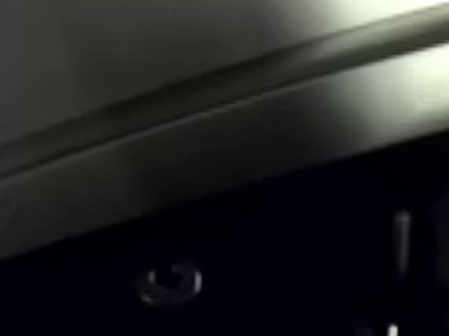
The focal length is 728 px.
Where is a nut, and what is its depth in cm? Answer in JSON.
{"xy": [168, 282], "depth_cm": 18.3}
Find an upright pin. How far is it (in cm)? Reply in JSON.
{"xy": [400, 244], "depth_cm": 17.2}
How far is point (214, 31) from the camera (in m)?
0.157
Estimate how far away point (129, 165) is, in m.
0.174
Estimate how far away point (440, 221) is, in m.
0.175
